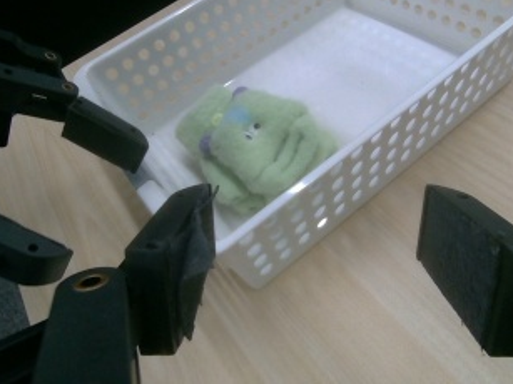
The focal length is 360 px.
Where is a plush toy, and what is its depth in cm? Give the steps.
Position in the image: (253, 137)
Endpoints: (204, 173), (297, 101)
Size in the image = √((297 − 204)² + (173 − 101)²) = 118 px
Actual size ≈ 8.3 cm
Distance from the camera = focal length × actual size / size in the image = 360 × 8.3 / 118 = 25.3 cm
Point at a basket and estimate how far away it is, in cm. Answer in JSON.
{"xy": [393, 54], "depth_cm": 32.9}
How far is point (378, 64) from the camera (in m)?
0.326
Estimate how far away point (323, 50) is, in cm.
35.3
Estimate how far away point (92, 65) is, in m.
0.277
